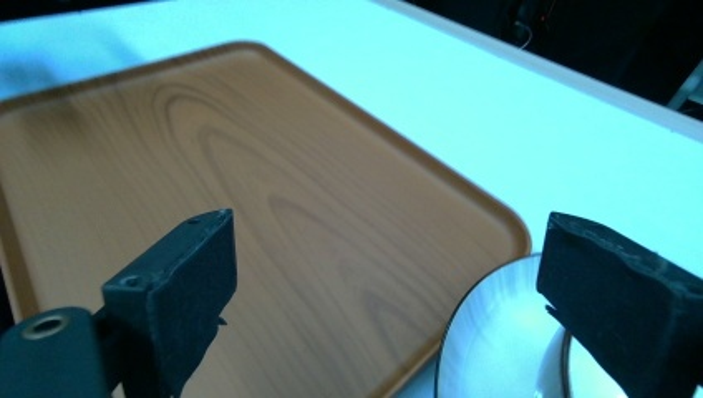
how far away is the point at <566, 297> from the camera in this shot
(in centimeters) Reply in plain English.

About 8.5 cm from the camera.

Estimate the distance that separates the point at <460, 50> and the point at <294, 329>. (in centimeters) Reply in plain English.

Estimated: 40.0 cm.

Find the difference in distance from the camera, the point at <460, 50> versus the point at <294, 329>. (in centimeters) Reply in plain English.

25.7 cm behind.

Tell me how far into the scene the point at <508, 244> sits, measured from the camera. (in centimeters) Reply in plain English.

Around 23.9 cm.

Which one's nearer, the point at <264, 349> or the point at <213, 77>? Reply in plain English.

Pretty sure it's the point at <264, 349>.

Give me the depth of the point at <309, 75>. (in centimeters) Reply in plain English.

It's about 36.7 cm away.

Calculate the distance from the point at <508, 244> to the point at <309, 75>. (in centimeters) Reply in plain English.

That's roughly 25.0 cm.

